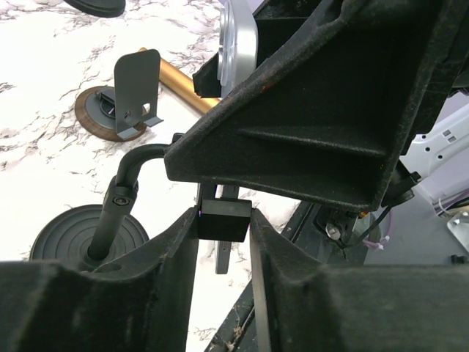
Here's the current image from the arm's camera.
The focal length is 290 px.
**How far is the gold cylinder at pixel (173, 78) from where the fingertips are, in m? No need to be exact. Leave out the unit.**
0.37

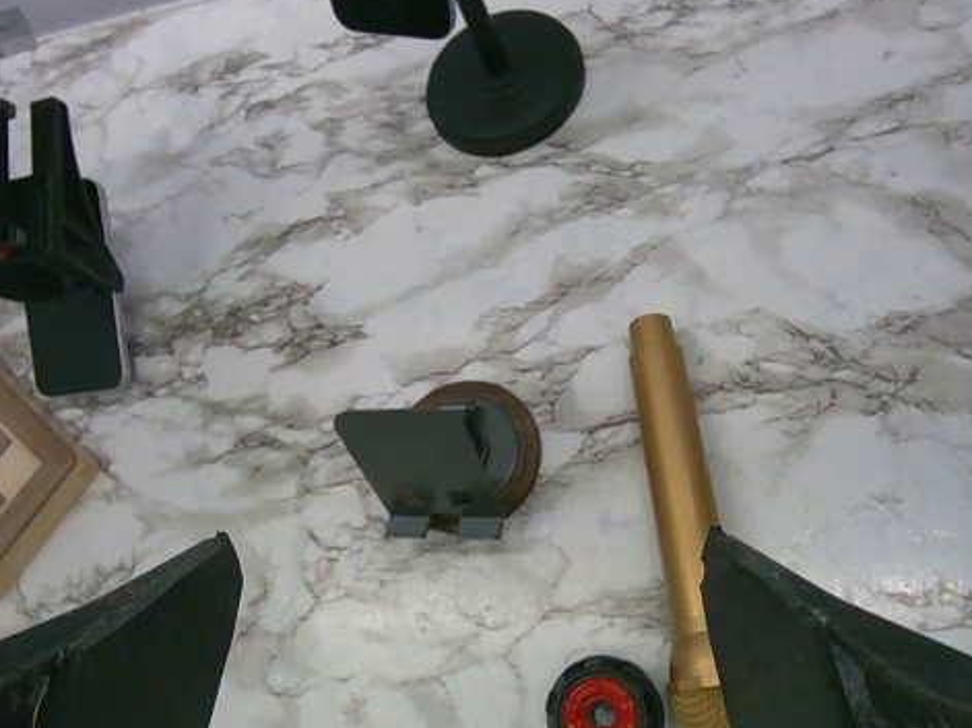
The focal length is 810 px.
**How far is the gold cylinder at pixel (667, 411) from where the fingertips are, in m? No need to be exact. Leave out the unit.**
0.30

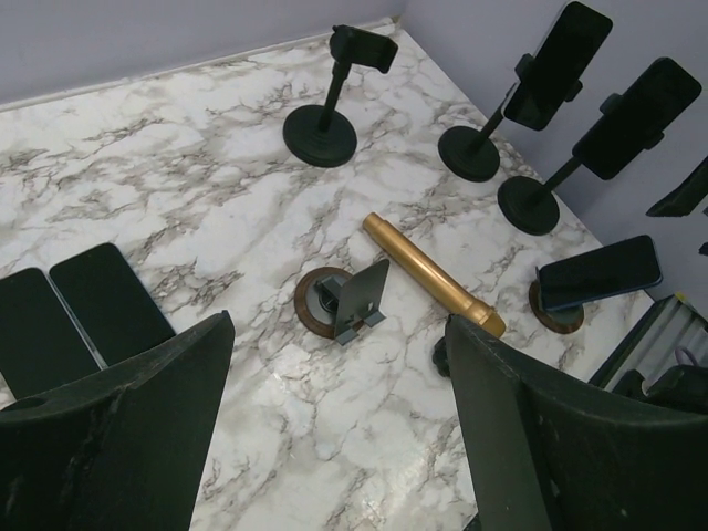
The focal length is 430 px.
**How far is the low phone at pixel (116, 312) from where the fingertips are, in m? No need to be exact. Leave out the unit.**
0.39

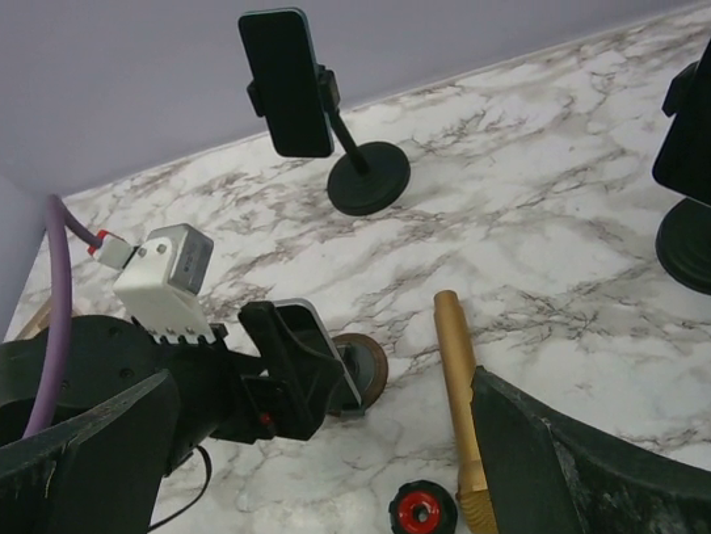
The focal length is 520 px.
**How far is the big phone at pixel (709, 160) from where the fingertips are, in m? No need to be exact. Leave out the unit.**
0.32

